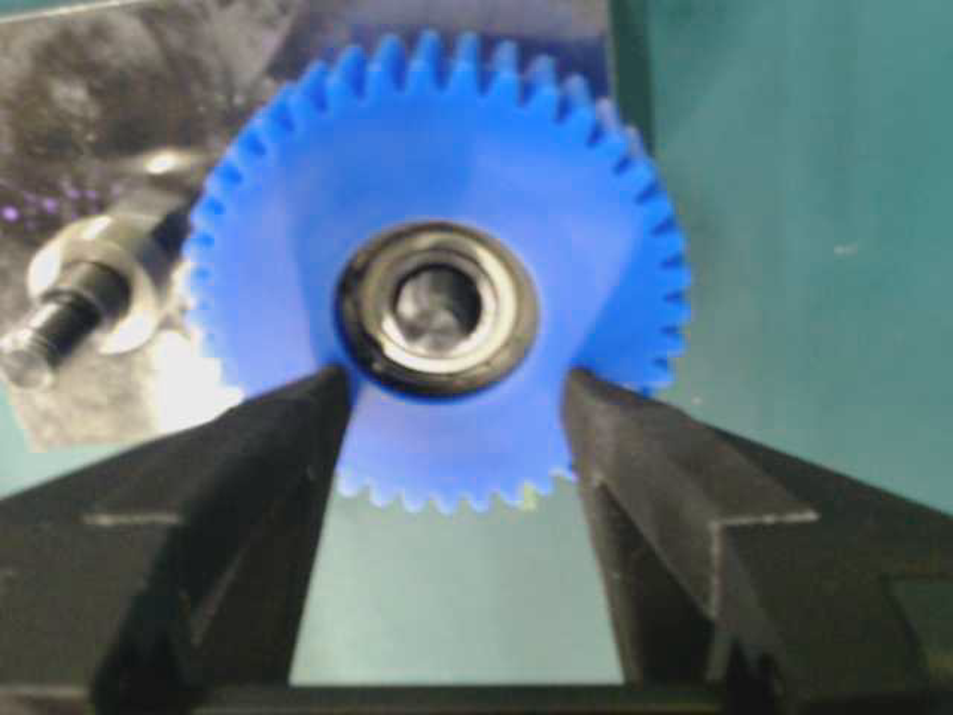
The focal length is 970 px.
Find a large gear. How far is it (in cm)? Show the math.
Pixel: (448, 253)
Opposite edges: (283, 91), (559, 398)
Size in pixels = √((559 − 283)² + (398 − 91)²) = 413 px
True size ≈ 6.8 cm
Depth = focal length × true size / size in pixels = 970 × 6.8 / 413 = 16.0 cm
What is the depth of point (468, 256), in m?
0.159
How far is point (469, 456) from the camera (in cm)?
17.5
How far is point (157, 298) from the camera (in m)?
0.192
